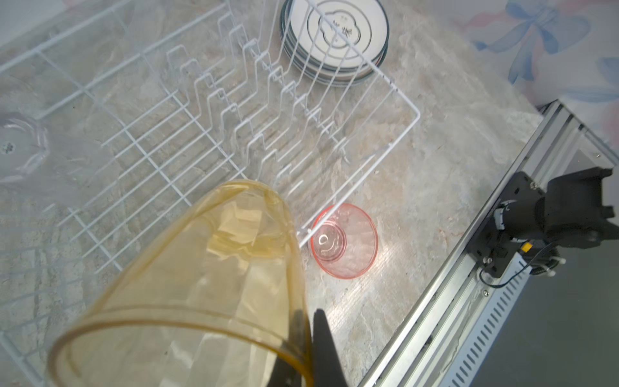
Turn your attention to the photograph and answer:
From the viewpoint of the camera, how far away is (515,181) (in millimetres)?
410

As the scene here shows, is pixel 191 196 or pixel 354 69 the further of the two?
pixel 354 69

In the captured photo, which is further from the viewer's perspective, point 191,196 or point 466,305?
point 466,305

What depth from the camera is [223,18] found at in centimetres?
39.1

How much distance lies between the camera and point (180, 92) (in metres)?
0.355

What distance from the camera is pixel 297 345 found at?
73 millimetres

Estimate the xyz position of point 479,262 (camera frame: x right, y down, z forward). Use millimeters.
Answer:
(301, 102, 372)

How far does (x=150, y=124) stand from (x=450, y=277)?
21.42 inches

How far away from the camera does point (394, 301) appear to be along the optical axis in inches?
13.58

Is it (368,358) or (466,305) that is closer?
(368,358)

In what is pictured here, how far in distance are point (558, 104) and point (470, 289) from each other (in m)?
0.449

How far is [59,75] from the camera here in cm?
33.2

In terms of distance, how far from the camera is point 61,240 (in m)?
0.292

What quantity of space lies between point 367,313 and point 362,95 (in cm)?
34.9

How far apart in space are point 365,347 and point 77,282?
40.9 centimetres

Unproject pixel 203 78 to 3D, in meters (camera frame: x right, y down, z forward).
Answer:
(-0.170, -0.190, 0.365)

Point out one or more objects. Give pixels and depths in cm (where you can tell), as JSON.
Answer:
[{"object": "yellow tumbler", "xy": [207, 288]}, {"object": "plates", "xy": [334, 36]}, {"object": "rack", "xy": [214, 110], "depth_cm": 35.8}, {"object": "pink tumbler", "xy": [345, 241], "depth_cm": 35.0}]

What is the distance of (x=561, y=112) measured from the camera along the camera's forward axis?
472mm
